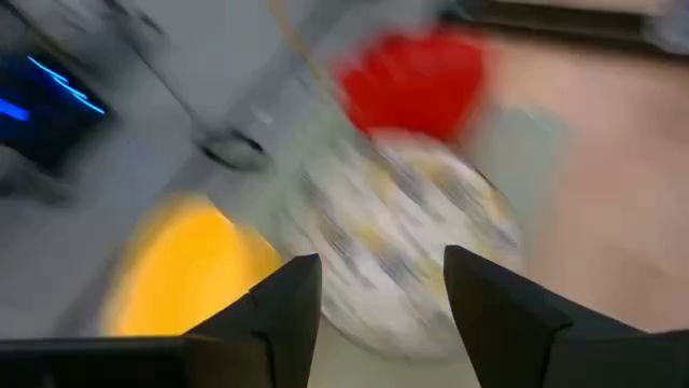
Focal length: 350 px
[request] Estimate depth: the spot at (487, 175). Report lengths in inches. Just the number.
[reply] 10.4
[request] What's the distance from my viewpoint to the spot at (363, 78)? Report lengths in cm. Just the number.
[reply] 23.2
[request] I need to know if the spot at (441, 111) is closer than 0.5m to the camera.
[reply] yes
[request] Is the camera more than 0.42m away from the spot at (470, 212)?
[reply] no
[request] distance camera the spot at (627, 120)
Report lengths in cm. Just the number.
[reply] 40.4
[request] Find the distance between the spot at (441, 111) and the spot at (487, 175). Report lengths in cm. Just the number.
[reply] 6.4
